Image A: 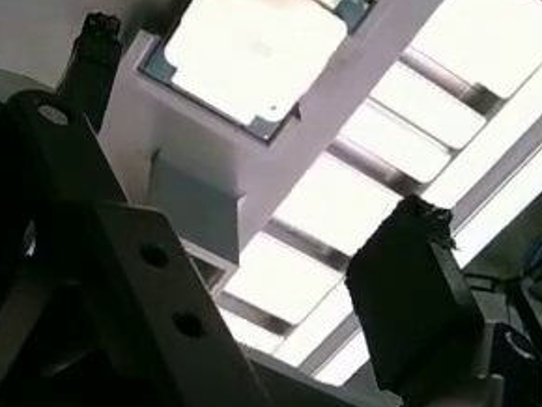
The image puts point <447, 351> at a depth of 12.7 cm.
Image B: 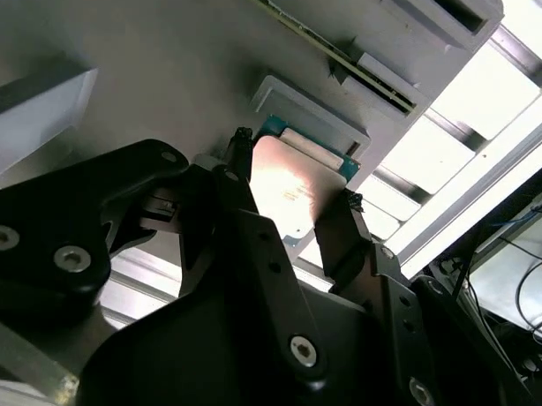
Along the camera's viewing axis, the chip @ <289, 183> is 14.5 cm out.
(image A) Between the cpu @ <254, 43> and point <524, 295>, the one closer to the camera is the cpu @ <254, 43>.
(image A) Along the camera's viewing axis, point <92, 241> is 8.4 cm out.
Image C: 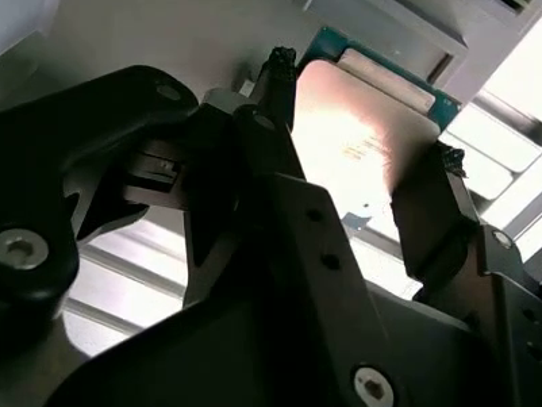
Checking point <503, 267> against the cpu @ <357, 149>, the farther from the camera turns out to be the cpu @ <357, 149>.
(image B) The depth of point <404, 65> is 15.6 cm.
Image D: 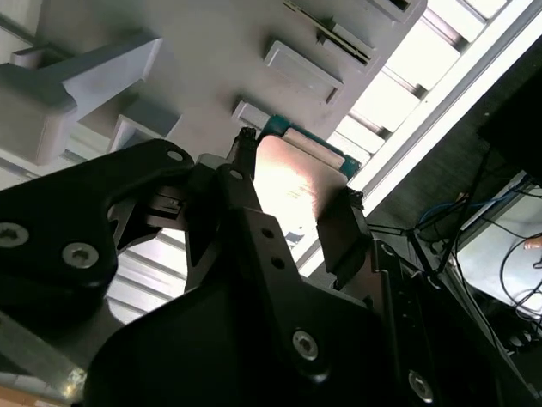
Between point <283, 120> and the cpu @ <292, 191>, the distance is 3.1 cm.
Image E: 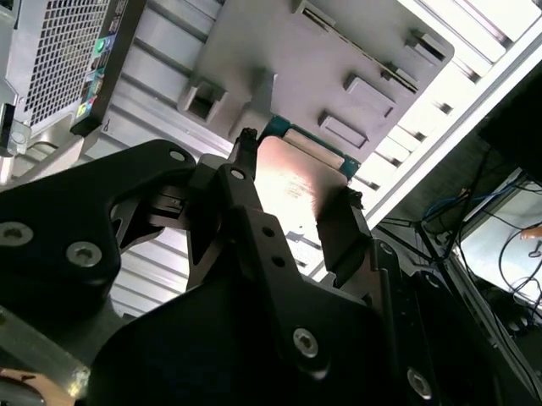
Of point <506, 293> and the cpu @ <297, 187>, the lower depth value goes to the cpu @ <297, 187>.
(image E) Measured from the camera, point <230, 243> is 8.7 cm away.
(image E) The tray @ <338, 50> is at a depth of 33.4 cm.
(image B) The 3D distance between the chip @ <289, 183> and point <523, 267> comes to 135.3 cm.
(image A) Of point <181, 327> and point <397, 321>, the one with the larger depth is point <397, 321>.
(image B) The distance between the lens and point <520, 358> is 157.4 cm.
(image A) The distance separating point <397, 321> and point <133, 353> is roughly 7.2 cm.
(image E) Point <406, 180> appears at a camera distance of 42.0 cm.
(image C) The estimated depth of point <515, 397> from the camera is 7.2 cm.
